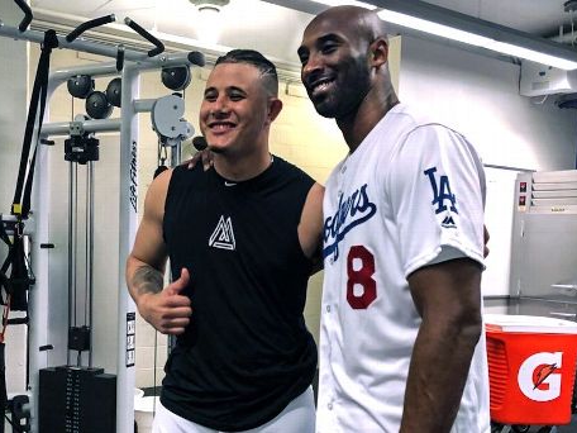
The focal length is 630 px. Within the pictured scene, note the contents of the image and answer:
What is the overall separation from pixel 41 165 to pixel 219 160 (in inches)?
77.4

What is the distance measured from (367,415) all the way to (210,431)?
574 mm

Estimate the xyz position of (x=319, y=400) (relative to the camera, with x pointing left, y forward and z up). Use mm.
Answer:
(-61, 1233, -363)

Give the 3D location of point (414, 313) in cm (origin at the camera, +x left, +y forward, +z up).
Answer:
(-21, 105, -16)

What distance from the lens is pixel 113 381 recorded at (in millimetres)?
3128

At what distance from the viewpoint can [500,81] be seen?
6345 mm

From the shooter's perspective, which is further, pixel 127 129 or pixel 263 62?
pixel 127 129

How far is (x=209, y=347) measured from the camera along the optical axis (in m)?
1.57

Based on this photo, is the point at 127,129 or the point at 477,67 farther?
the point at 477,67

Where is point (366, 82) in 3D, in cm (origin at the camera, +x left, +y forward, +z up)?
(-15, 120, 26)

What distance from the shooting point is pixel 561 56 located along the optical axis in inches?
206

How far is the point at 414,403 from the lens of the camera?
100 centimetres

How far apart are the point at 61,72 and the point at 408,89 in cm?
328

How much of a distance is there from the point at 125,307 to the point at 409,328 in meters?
1.95

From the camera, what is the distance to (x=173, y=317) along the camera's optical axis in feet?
5.08

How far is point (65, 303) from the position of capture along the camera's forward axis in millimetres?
3846

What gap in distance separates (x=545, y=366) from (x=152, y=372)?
9.78 feet

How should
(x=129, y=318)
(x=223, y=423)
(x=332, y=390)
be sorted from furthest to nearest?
(x=129, y=318) → (x=223, y=423) → (x=332, y=390)

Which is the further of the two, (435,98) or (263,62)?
(435,98)

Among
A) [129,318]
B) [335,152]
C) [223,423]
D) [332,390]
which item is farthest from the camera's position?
[335,152]

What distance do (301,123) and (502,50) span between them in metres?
1.75

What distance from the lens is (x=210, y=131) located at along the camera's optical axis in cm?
159

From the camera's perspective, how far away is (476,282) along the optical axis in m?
0.99
